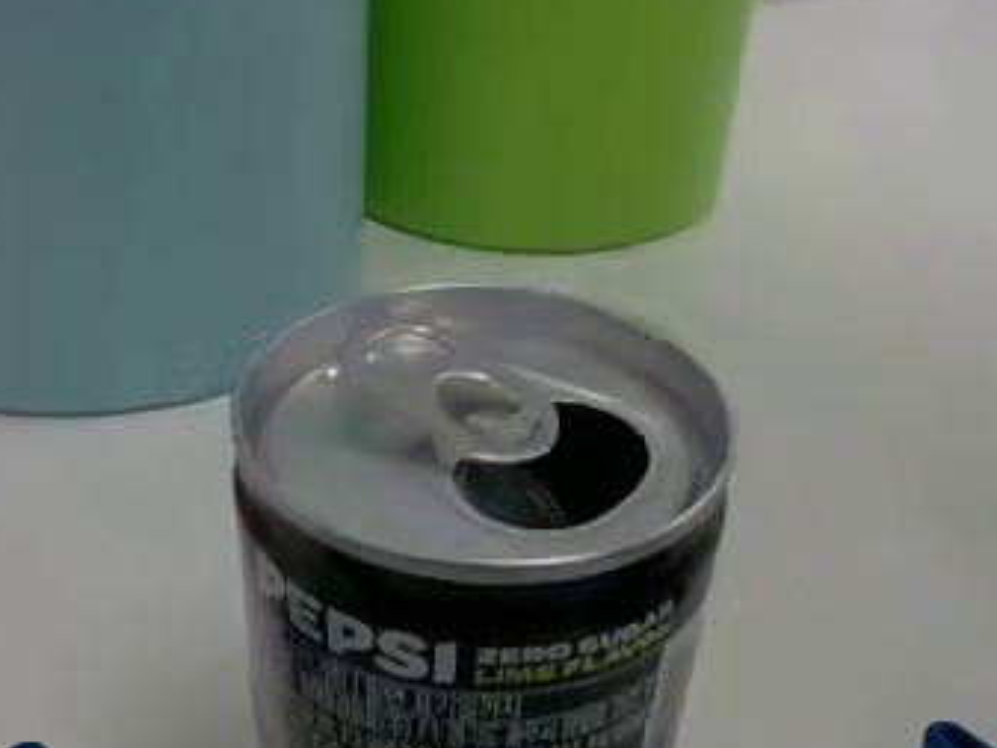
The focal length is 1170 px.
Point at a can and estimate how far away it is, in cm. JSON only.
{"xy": [474, 595], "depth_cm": 10.4}
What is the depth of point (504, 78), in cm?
35.1
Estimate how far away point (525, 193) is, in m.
0.372
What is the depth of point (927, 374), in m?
0.338
